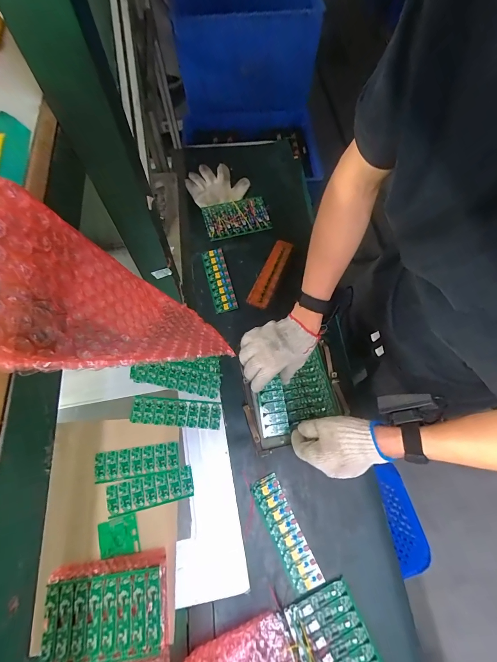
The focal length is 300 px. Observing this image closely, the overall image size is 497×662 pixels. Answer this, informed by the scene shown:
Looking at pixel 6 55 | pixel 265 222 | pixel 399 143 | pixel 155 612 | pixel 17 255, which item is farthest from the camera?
pixel 265 222

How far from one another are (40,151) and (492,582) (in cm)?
167.8

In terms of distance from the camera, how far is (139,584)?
428 mm

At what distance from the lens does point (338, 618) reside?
0.45m

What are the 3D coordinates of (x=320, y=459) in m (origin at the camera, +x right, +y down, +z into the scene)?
(0.102, 0.182, 0.430)

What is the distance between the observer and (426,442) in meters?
0.37

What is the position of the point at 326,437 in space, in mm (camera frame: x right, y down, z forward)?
(111, 153, 433)

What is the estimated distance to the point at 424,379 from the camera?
489 millimetres

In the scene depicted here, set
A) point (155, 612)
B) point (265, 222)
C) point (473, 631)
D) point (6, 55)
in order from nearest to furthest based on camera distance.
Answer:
point (6, 55) → point (155, 612) → point (265, 222) → point (473, 631)

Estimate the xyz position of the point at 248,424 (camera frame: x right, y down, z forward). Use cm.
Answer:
(0.0, 16.7, 54.4)

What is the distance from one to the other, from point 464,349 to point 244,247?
0.50 m

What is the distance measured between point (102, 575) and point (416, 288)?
1.948ft

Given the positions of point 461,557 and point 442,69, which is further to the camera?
point 461,557

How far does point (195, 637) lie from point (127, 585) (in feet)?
0.42

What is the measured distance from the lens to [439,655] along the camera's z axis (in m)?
1.01

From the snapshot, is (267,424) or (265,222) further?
(265,222)

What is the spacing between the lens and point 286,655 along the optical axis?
436 millimetres

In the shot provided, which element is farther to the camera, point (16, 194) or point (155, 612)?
point (155, 612)

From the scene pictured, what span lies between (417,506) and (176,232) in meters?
1.42

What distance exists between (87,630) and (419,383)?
23.52 inches

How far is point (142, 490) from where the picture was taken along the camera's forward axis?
0.50 m

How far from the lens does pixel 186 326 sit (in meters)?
0.29

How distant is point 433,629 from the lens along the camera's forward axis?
1.04m
